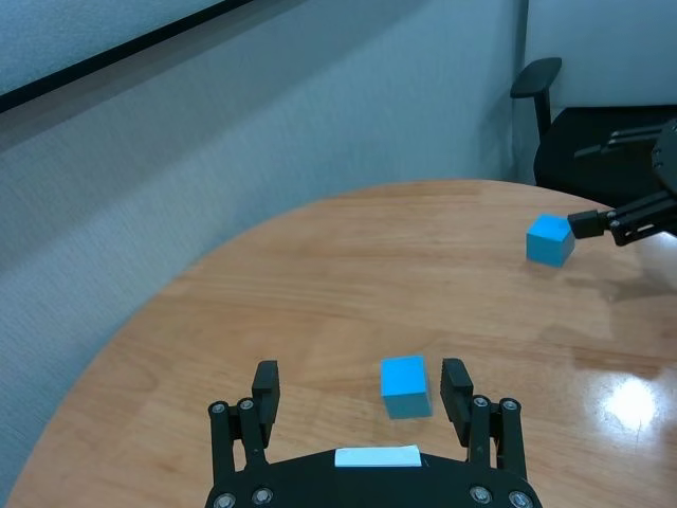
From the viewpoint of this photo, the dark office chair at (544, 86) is 39.8 inches away.
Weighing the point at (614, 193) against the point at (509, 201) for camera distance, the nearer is the point at (509, 201).
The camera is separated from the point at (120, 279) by 18.6 inches.
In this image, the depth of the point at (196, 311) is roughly 18.0 inches.
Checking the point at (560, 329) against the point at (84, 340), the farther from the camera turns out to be the point at (84, 340).
